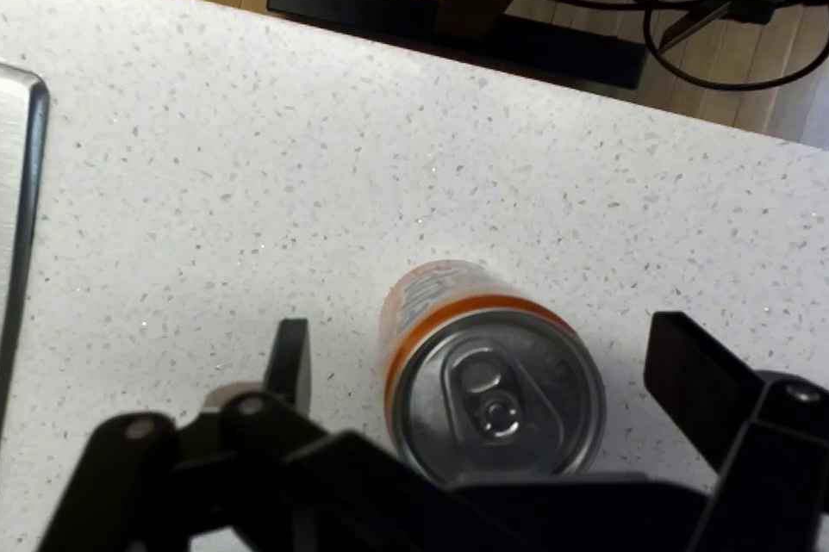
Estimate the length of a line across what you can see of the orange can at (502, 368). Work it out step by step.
True size ~ 5.2 cm
Edges: (384, 376), (593, 362)
Size in pixels = sqrt((593 - 384)**2 + (376 - 362)**2) = 209 px
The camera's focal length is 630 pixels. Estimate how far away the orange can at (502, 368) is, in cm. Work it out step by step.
Depth = focal length * true size / size in pixels = 630 * 5.2 / 209 = 15.7 cm
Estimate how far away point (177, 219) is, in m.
0.25
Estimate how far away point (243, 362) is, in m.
0.26
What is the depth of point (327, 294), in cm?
25.7
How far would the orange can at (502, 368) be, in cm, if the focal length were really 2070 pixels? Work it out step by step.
Depth = focal length * true size / size in pixels = 2070 * 5.2 / 209 = 51.5 cm
